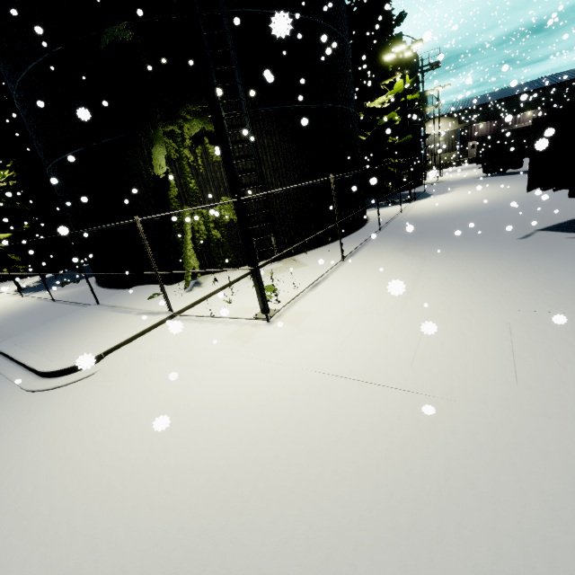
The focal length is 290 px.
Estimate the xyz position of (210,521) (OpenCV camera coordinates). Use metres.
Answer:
(-0.85, 2.59, 3.18)

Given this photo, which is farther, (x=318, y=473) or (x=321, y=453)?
(x=321, y=453)

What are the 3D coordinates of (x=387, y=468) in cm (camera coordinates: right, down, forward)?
(117, 211, 335)

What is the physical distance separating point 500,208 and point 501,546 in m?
16.1

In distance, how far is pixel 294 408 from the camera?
14.9 ft

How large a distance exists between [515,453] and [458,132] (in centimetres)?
5799

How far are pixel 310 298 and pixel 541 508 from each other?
19.9 ft

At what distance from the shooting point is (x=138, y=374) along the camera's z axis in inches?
254

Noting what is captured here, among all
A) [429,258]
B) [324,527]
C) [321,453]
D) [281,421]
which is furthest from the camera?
[429,258]

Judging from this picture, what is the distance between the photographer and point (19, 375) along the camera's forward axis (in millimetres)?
7461

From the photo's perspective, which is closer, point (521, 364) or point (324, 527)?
point (324, 527)

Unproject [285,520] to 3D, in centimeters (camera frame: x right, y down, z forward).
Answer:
(-2, 246, 304)

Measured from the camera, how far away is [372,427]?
392 cm

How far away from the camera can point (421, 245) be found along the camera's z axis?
444 inches

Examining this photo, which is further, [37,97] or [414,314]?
[37,97]

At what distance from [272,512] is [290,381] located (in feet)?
7.10

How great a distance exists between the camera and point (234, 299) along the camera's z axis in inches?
371

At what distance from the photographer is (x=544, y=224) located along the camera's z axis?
10.7 metres

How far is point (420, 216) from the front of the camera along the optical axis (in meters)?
16.4

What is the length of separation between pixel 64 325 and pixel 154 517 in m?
9.13

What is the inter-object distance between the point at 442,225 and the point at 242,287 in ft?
33.0

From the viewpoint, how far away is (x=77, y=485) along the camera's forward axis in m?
3.99

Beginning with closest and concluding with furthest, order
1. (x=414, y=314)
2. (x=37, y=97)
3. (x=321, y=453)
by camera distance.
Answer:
1. (x=321, y=453)
2. (x=414, y=314)
3. (x=37, y=97)
